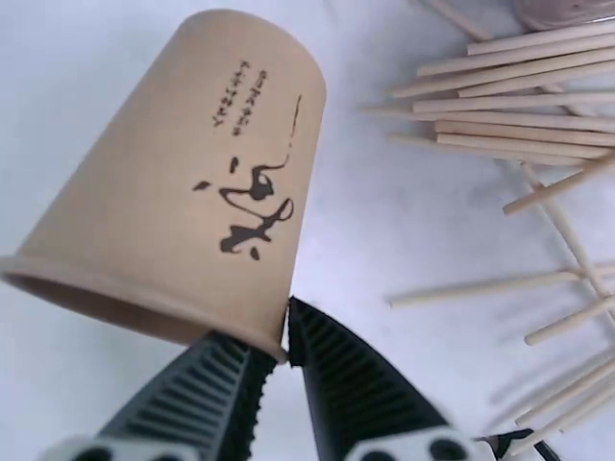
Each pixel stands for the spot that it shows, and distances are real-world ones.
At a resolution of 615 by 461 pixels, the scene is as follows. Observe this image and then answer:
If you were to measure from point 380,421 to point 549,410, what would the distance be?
8.32 inches

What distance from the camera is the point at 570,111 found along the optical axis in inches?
8.23

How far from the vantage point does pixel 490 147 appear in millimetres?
215

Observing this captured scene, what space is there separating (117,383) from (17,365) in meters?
0.067

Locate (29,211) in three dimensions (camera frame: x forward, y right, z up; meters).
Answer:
(0.250, -0.159, 0.011)

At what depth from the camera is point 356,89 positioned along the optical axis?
0.712ft

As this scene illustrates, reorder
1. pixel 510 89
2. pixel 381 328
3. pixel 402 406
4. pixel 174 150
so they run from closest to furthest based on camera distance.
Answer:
pixel 402 406 < pixel 174 150 < pixel 510 89 < pixel 381 328

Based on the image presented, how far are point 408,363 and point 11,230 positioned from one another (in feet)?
0.796

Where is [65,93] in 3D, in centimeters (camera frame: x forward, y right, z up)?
(23.2, -12.9, 7.3)

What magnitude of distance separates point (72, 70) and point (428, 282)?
0.220m

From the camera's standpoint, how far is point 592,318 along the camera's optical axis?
0.231m

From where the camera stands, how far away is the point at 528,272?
229 millimetres

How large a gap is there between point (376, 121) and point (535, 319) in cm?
13.6

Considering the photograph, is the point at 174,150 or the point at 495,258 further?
the point at 495,258

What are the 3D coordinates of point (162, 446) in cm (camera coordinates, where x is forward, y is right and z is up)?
(7.8, -2.6, -3.8)

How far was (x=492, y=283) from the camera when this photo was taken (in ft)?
0.762

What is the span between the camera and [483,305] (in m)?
0.236

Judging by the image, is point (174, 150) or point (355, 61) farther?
point (355, 61)

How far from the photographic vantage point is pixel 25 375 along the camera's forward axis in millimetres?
276

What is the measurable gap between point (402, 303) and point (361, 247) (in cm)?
3.9

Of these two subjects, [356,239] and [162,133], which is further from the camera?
[356,239]

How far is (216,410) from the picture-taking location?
89mm

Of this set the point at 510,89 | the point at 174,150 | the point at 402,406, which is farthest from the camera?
the point at 510,89
